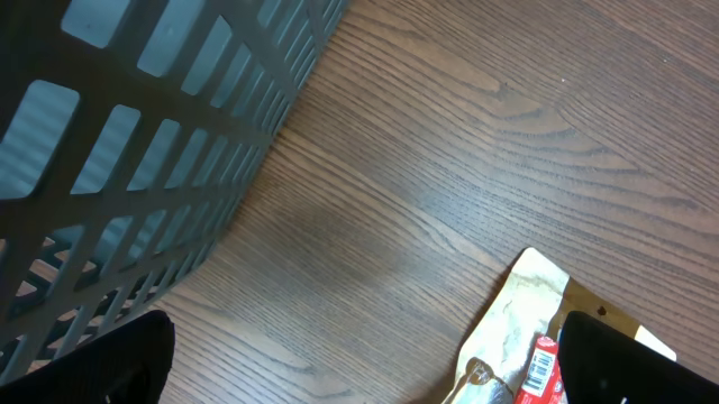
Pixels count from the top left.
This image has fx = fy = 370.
The straight-line distance between the gripper tips and the red packet @ (x=543, y=386) is 25.2 centimeters.
